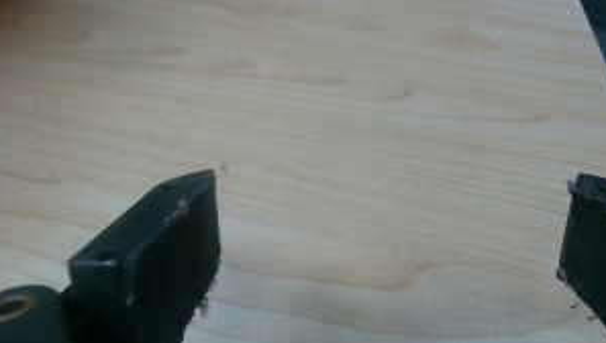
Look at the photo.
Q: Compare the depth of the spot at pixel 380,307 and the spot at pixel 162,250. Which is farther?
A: The spot at pixel 380,307, it's more distant.
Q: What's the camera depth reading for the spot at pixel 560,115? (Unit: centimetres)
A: 21cm, roughly.
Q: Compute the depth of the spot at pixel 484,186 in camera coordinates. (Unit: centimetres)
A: About 17cm.
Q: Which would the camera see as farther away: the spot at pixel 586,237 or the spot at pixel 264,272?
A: It would be the spot at pixel 264,272.
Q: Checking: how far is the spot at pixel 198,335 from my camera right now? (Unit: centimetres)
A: 13cm.
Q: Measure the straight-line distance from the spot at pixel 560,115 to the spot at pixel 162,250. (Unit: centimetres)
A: Roughly 20cm in a straight line.
